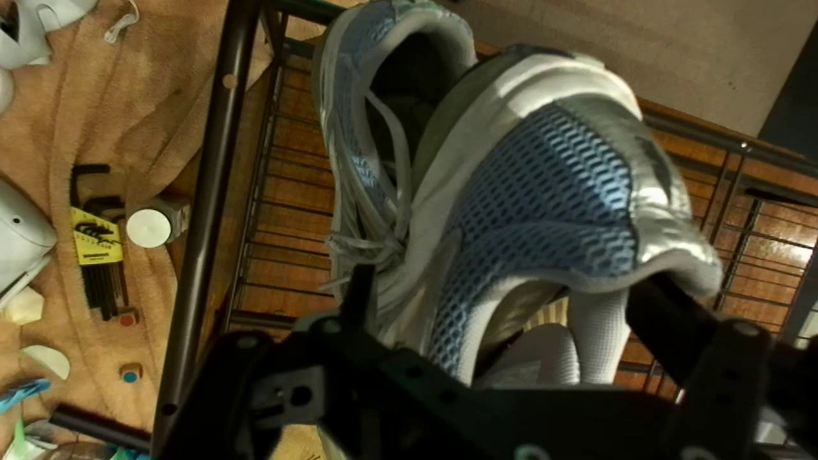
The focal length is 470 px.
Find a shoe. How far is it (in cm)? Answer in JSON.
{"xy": [552, 219], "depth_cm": 13.6}
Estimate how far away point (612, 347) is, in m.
0.179
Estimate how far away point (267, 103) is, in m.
0.574
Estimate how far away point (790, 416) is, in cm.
11.4
